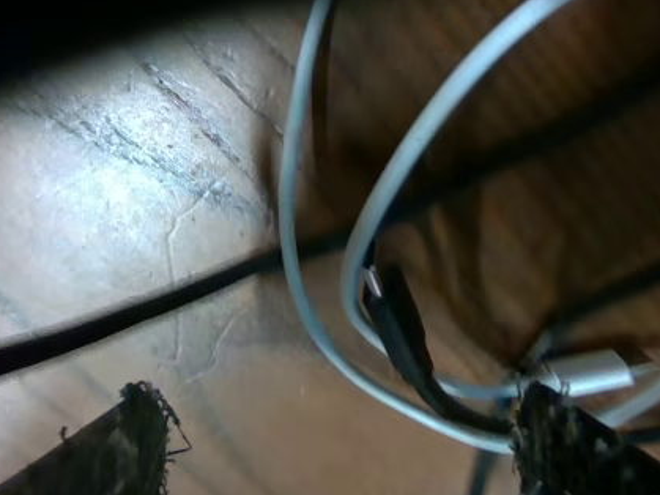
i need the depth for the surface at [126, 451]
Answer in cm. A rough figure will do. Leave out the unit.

8

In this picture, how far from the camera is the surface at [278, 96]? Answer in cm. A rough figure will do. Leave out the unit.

10

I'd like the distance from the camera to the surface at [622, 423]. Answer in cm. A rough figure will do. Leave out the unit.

14

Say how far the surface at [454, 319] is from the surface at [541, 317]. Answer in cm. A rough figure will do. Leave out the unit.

2

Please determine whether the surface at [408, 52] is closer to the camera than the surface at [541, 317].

Yes.

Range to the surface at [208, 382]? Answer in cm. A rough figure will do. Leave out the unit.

14

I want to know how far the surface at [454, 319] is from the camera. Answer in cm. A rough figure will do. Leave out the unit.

12

